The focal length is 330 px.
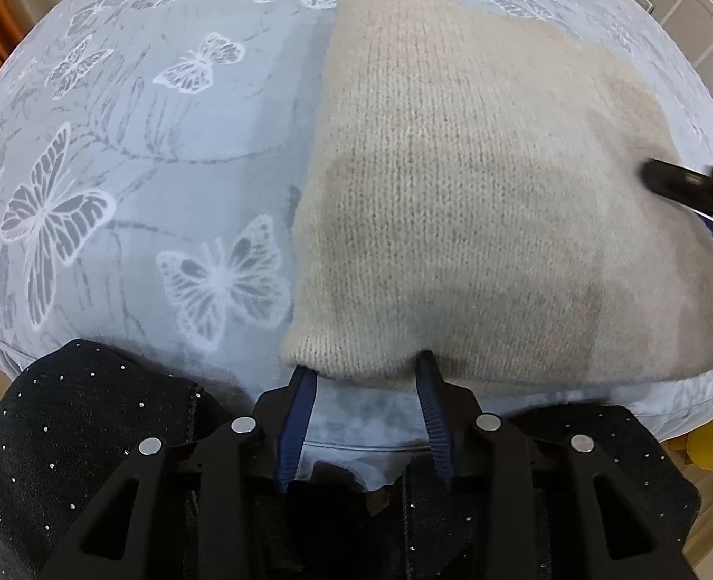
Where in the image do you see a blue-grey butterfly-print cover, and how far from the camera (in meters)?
[129, 146], 0.155 meters

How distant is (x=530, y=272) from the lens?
0.337 feet

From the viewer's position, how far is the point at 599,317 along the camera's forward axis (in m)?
0.11

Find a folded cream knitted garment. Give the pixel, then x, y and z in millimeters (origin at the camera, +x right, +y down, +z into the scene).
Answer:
(471, 188), at (37, -33, 96)

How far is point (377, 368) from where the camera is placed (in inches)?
4.48

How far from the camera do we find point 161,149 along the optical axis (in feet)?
0.51

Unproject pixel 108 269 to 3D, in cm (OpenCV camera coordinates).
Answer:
(-13.8, -1.0, 14.2)

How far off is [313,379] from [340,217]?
0.188 feet

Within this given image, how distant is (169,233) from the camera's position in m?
0.15

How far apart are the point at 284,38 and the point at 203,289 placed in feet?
0.62

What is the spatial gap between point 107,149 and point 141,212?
67 mm

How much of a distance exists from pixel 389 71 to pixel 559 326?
119 millimetres

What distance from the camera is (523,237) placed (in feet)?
0.33

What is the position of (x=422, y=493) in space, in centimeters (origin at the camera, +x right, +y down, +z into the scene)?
(2.8, 8.7, 11.8)

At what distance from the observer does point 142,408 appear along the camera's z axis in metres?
0.10

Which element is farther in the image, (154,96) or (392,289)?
(154,96)

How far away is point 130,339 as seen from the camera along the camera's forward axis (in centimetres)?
13.7

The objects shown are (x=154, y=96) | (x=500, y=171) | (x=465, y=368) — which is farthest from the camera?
(x=154, y=96)

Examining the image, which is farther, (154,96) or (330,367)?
(154,96)
